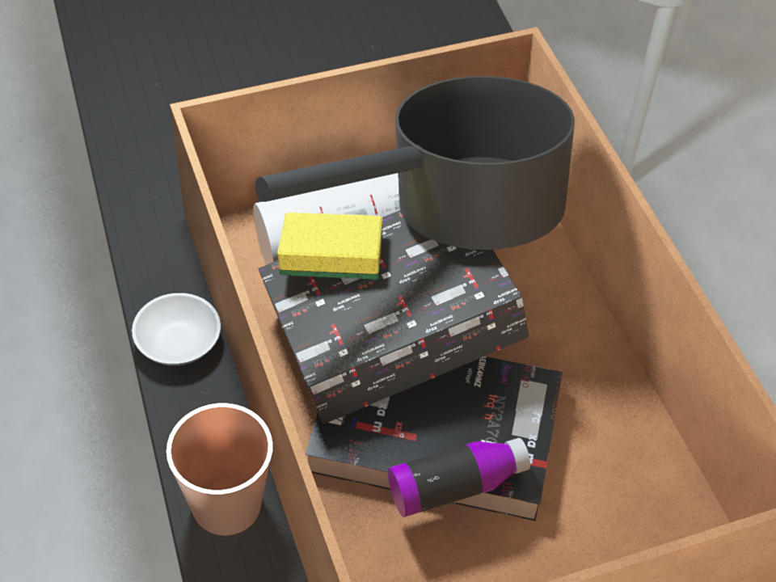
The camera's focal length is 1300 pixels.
To grasp the bottle at (455, 474), the gripper must open about 0.04 metres.
The span of the bottle at (455, 474) along its longest direction is 0.13 metres.
The cup at (221, 464) is approximately 0.09 metres in width.
The true length of the sponge at (331, 245), not its pixel size, is 0.10 metres.
